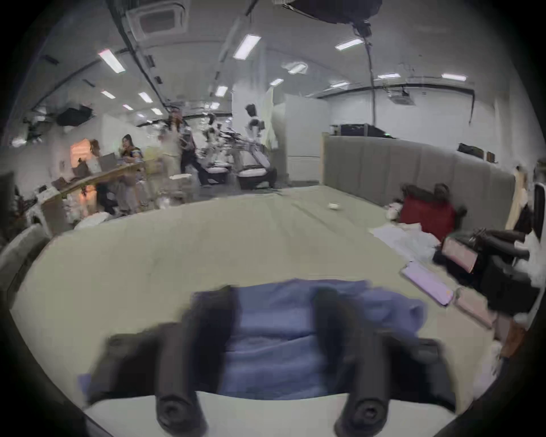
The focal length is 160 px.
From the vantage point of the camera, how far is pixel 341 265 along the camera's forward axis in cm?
35.6

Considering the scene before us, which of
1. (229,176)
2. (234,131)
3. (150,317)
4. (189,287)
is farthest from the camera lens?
(229,176)

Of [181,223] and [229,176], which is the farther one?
[229,176]

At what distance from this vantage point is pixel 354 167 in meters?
0.82

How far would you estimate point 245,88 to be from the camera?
4372 millimetres

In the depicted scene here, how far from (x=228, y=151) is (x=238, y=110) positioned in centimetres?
265.5

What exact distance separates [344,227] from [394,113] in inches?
273.67

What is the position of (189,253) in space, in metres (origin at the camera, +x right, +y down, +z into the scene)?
(-0.230, 0.095, 0.398)

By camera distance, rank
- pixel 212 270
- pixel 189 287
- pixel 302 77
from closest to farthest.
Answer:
pixel 189 287, pixel 212 270, pixel 302 77

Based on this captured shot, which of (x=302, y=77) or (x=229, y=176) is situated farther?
(x=302, y=77)

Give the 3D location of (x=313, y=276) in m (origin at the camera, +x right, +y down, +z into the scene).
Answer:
(0.086, 0.125, 0.328)

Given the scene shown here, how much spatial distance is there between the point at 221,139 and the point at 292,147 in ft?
4.90

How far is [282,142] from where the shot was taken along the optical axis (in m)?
2.98

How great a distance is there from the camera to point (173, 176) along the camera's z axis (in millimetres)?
1905

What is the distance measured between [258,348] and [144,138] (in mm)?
8472

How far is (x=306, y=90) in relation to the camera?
661.1 centimetres

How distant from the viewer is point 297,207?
0.70 meters

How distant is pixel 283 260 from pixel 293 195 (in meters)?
0.54

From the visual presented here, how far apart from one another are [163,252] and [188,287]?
0.18 m

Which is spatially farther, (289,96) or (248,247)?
(289,96)

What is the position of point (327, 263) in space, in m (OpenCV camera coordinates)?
(0.131, 0.106, 0.368)

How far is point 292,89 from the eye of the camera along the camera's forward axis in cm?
644.9

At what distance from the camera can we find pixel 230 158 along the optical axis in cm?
340.6
